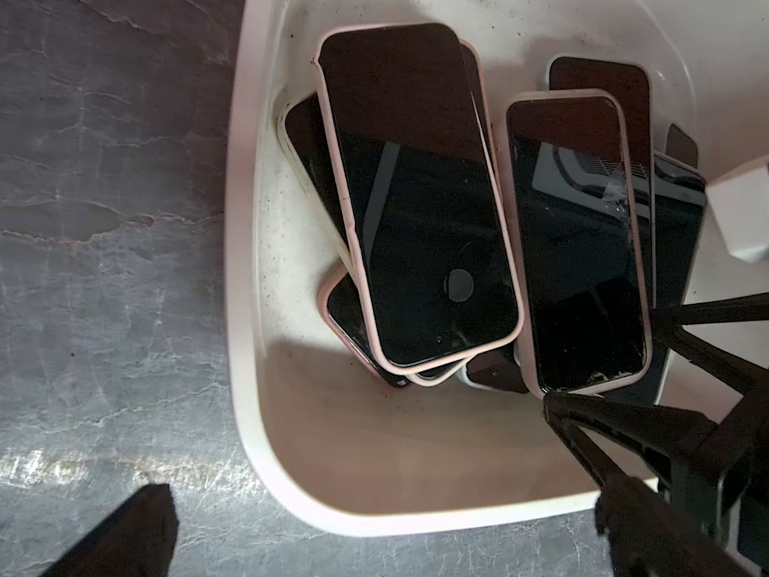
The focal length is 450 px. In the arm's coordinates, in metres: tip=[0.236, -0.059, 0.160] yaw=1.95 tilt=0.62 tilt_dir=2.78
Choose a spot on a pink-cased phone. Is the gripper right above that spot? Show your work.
Pink-cased phone: pixel (464, 355)
Going straight down, the gripper lands at: (269, 349)
Gap right in the image ≈ 0.078 m
Gap up in the image ≈ 0.000 m
Image right, in the arm's axes = (cos(yaw), sin(yaw)) = (cos(1.95), sin(1.95)) = (-0.370, 0.929)
Image up, in the arm's axes = (-sin(yaw), cos(yaw)) = (-0.929, -0.370)
Move = gap right × image right + gap up × image up = 0.078 × (-0.370, 0.929) + 0.000 × (-0.929, -0.370) = (-0.029, 0.072) m
New position = tip + move = (0.236, -0.059) + (-0.029, 0.072) = (0.207, 0.013) m
Distance to move = √((-0.029)² + 0.072²) = 0.078 m
Lined up (within 0.02 m)? 0.078 ≥ 0.02, so no
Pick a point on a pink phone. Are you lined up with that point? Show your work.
Pink phone: pixel (433, 262)
Going straight down, the gripper lands at: (269, 349)
Gap right in the image ≈ 0.066 m
Gap up in the image ≈ 0.041 m
Image right, in the arm's axes = (cos(yaw), sin(yaw)) = (cos(1.95), sin(1.95)) = (-0.370, 0.929)
Image up, in the arm's axes = (-sin(yaw), cos(yaw)) = (-0.929, -0.370)
Move = gap right × image right + gap up × image up = 0.066 × (-0.370, 0.929) + 0.041 × (-0.929, -0.370) = (-0.063, 0.046) m
New position = tip + move = (0.236, -0.059) + (-0.063, 0.046) = (0.173, -0.013) m
Distance to move = √((-0.063)² + 0.046²) = 0.078 m
Lined up (within 0.02 m)? 0.078 ≥ 0.02, so no
